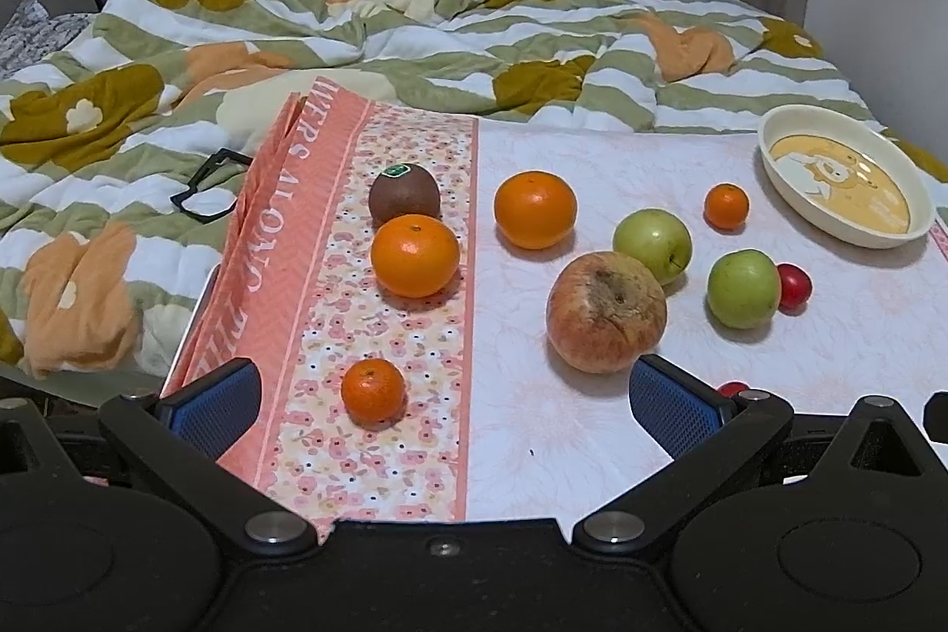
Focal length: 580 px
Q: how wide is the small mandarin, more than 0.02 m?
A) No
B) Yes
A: B) Yes
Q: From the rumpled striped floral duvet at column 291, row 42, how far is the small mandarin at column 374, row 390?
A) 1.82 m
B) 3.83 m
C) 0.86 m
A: C) 0.86 m
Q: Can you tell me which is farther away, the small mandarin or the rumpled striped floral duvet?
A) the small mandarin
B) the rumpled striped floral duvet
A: B) the rumpled striped floral duvet
